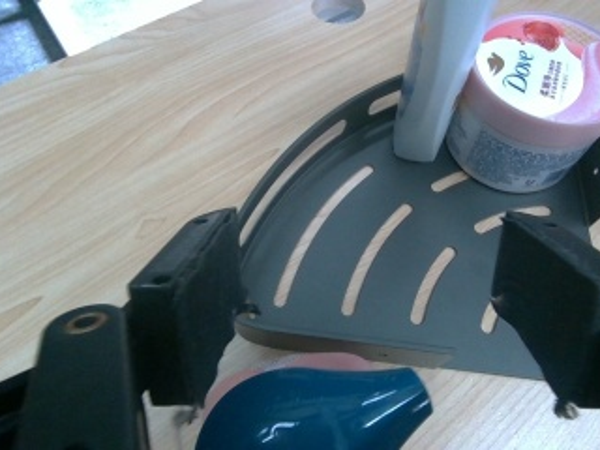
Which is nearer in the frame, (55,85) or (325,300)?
(325,300)

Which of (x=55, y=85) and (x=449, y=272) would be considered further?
(x=55, y=85)

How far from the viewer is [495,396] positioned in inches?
8.28

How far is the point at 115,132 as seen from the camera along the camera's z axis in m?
0.314

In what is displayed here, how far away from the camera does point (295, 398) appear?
0.081 m

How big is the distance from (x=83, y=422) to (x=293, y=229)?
0.705 feet

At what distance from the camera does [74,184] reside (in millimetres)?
293

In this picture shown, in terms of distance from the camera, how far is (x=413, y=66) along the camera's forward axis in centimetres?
22.8

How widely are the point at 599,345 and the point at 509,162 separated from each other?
199mm

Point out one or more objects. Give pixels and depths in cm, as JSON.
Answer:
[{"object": "pink-lidded jar", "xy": [542, 85], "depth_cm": 21.9}, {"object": "glossy teal cap", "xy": [310, 409], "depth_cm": 7.9}, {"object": "desk", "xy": [75, 169], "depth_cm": 30.0}, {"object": "white bottle", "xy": [437, 85], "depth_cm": 21.0}, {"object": "dark slotted corner rack", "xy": [347, 342], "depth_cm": 20.1}]

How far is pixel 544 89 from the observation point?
21.8cm

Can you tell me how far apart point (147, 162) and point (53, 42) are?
4.288 feet

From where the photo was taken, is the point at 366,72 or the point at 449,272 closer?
the point at 449,272

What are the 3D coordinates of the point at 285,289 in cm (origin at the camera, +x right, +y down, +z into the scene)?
(-0.8, 3.9, 24.6)

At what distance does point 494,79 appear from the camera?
0.224 meters

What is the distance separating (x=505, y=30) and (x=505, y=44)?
1.3 centimetres

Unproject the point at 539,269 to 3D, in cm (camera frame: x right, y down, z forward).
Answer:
(5.1, 0.9, 8.3)

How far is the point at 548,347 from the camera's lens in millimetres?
80
